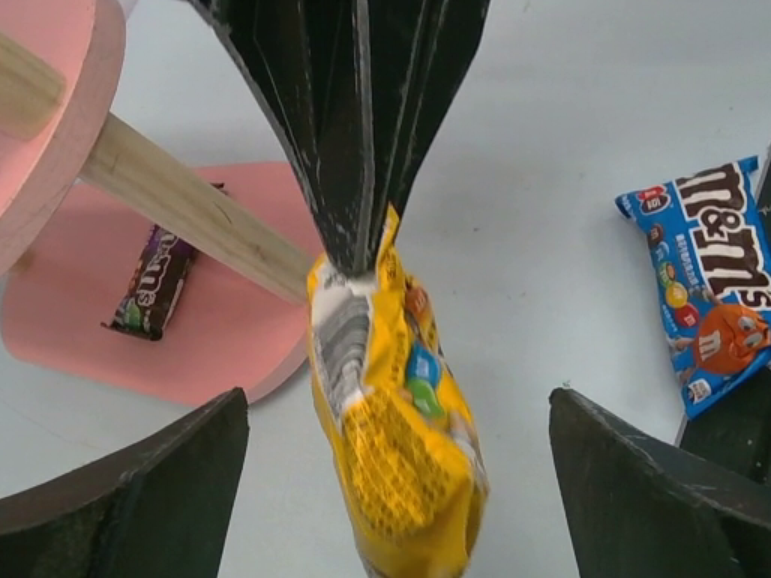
**Question:** Left of the end effector or right of it, where's the pink board located at <234, 335>?
**Answer:** left

**Question:** What's the approach distance from the fingertips to the pink board located at <234, 335>?
**Answer:** 15.3 cm

